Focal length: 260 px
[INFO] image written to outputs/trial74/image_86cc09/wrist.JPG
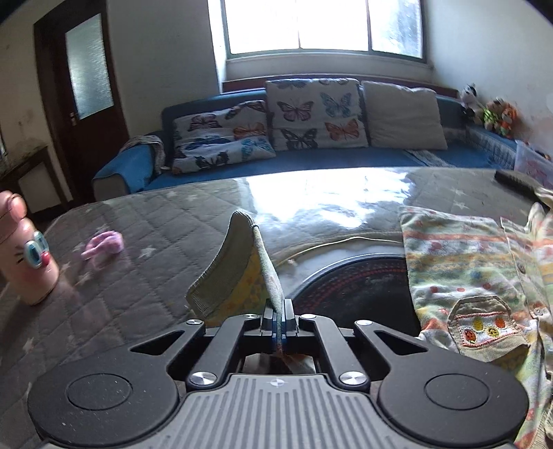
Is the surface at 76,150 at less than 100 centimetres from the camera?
no
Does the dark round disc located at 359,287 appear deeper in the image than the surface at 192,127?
no
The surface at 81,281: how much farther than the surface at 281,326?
about 15 centimetres
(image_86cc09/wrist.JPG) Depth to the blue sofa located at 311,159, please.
about 136 centimetres
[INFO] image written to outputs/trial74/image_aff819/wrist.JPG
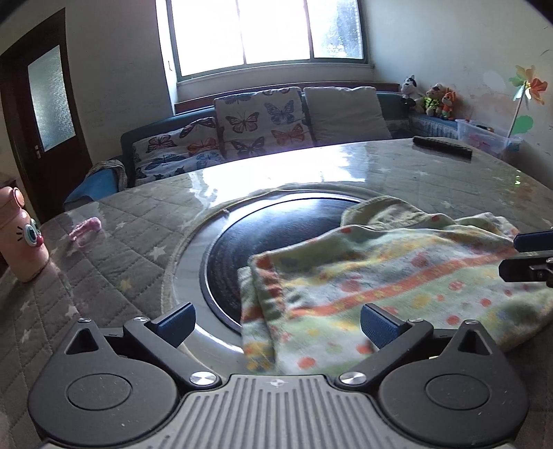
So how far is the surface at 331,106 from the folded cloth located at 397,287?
about 178 centimetres
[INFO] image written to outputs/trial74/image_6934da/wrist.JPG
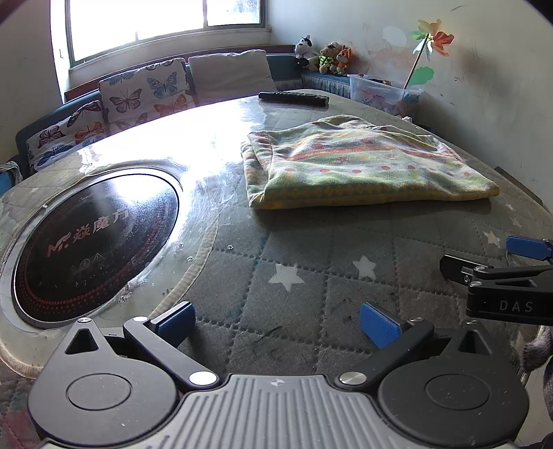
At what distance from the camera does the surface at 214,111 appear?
about 49 centimetres
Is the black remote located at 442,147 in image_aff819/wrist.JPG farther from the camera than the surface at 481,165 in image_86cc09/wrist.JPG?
no
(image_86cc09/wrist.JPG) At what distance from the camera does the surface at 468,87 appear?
about 137 centimetres
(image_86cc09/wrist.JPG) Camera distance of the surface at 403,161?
about 130 centimetres
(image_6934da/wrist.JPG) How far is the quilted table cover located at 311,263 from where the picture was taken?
about 18 centimetres
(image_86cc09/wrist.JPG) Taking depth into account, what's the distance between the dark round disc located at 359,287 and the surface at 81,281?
about 34 centimetres
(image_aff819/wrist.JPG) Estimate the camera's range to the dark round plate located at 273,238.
about 29 centimetres
